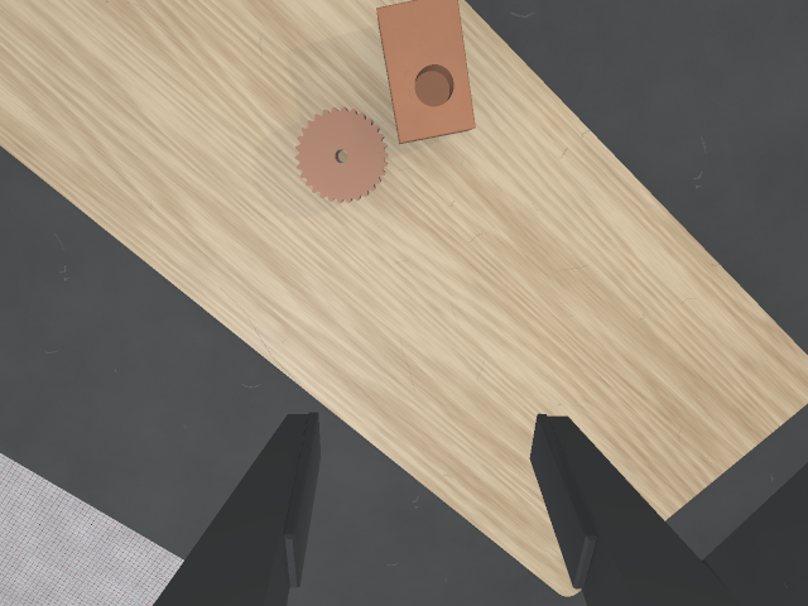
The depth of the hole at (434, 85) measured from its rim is 2.0 cm.
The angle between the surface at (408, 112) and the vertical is 90 deg.
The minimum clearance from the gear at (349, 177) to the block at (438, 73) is 0.7 cm.
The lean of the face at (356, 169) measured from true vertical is 90 deg.
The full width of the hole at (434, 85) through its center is 1.9 cm.
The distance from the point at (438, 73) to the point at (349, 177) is 7.1 cm.
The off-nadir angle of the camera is 15 deg.
